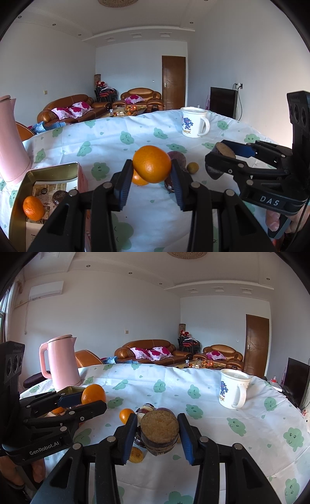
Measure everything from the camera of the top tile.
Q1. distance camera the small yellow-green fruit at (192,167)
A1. Approx. 0.2m

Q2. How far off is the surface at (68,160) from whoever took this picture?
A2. Approx. 0.3m

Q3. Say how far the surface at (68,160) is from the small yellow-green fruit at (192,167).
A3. Approx. 0.3m

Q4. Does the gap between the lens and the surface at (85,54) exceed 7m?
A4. Nope

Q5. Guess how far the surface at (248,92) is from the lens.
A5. Approx. 1.0m

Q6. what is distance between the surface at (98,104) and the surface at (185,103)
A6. Approx. 3.0m

